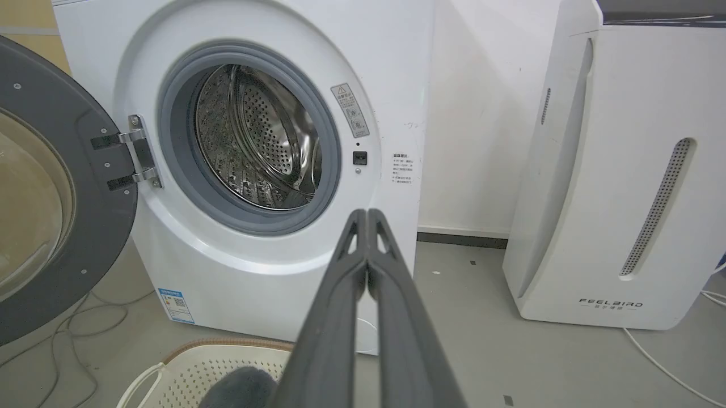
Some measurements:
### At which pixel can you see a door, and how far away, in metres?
x=51, y=192, 0.394 m

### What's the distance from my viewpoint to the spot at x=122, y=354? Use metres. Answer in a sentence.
The spot at x=122, y=354 sits 0.656 m from the camera.

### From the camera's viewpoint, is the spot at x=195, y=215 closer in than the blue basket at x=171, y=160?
This image doesn't seem to have a blue basket in it.

